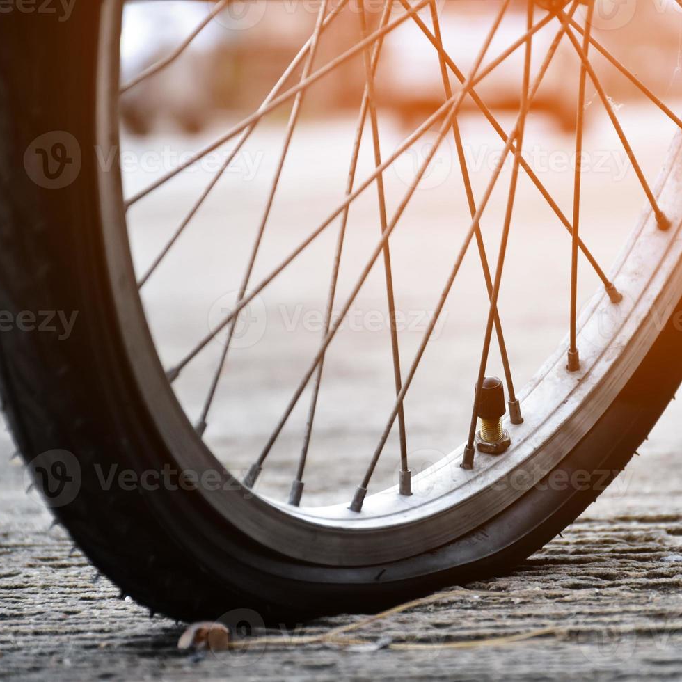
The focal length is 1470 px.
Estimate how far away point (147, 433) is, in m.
0.489
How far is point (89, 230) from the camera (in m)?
0.473
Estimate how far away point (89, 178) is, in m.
0.472
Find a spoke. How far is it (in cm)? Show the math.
Position in the image: (358, 191)
Endpoints: (171, 374), (551, 15)
Size in the image = sqrt((551 - 171)**2 + (374 - 15)**2) = 523 px
True size ~ 19.0 cm
Distance from the camera = focal length * true size / size in the image = 1470 * 19.0 / 523 = 53.4 cm
